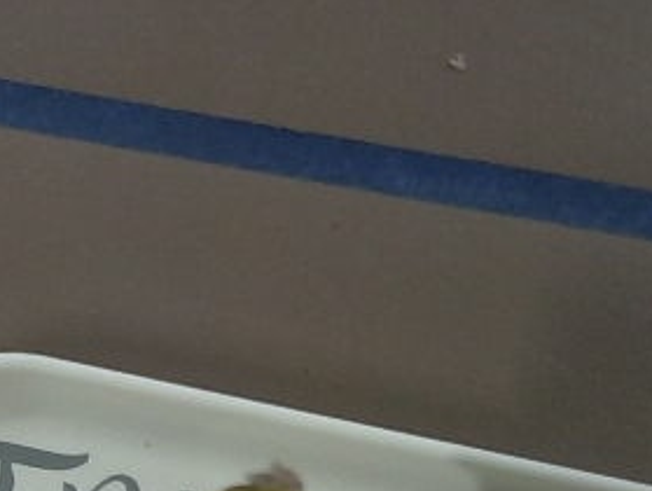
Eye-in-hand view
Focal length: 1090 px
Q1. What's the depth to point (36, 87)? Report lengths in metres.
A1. 0.224 m

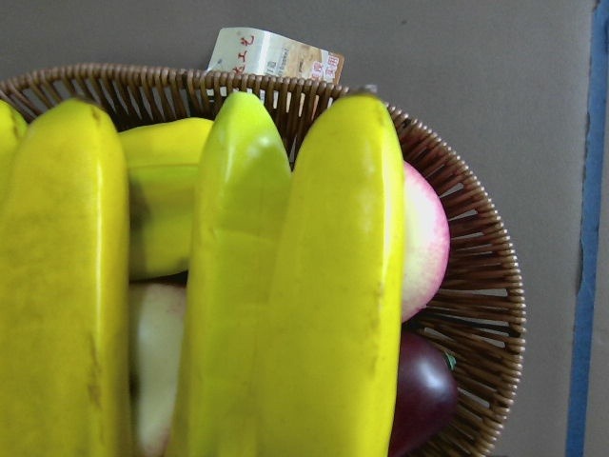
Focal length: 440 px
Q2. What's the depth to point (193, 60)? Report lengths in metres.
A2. 0.249 m

